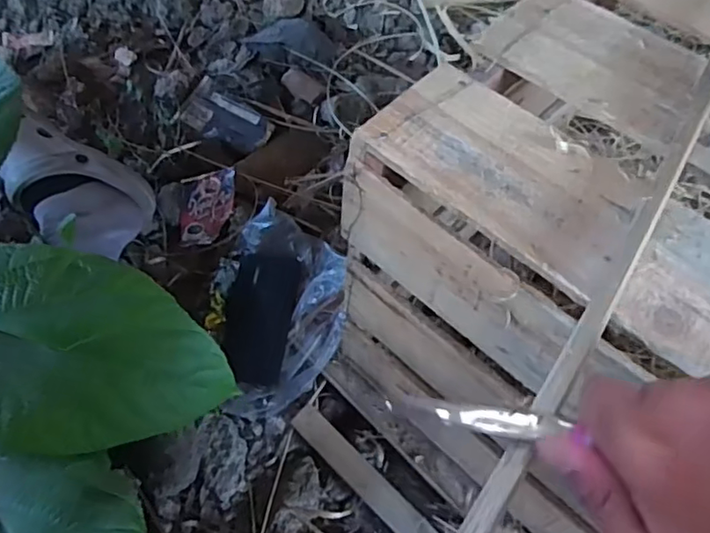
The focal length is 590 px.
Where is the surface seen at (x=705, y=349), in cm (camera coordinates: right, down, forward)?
(17.6, 4.2, 31.7)

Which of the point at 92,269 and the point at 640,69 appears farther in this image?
the point at 640,69

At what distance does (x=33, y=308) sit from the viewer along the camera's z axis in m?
0.322

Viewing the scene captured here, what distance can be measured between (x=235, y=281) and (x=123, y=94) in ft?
1.218

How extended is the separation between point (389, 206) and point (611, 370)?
162 mm

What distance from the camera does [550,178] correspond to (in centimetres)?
36.7

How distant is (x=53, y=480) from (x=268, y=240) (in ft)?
1.431

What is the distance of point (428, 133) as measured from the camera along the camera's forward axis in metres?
0.383

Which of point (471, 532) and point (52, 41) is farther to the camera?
point (52, 41)

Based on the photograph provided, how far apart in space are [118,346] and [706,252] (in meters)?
0.346

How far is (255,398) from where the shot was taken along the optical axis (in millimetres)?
681

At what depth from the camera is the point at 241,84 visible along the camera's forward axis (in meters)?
0.887

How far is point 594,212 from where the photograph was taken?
357 mm

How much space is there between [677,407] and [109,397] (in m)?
0.302

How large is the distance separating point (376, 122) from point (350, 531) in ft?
1.489

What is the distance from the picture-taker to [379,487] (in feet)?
2.104

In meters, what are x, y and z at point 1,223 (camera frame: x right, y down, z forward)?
(-0.479, -0.058, 0.754)

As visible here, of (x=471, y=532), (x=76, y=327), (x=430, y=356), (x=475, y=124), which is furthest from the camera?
(x=430, y=356)

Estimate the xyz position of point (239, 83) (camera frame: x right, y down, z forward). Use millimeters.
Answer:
(-179, -283, 886)

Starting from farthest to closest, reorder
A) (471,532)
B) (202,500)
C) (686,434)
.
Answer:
(202,500) > (471,532) > (686,434)

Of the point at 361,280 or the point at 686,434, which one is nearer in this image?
the point at 686,434

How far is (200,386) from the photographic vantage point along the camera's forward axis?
1.300 feet

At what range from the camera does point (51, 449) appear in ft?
1.104
